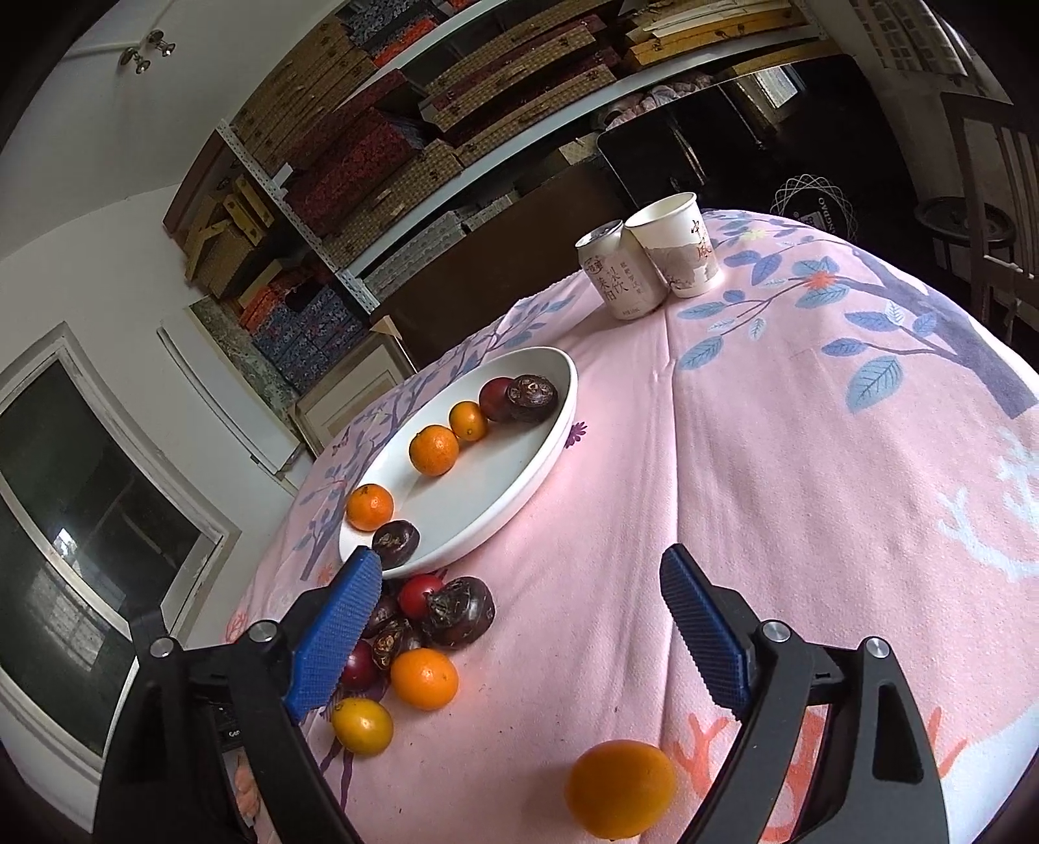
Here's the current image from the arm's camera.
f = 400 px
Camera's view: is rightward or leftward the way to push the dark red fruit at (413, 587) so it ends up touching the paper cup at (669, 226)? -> rightward
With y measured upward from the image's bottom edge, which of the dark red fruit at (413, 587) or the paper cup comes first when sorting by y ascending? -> the dark red fruit
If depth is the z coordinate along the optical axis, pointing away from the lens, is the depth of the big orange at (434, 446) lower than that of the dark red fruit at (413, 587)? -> no
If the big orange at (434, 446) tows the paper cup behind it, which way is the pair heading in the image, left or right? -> left
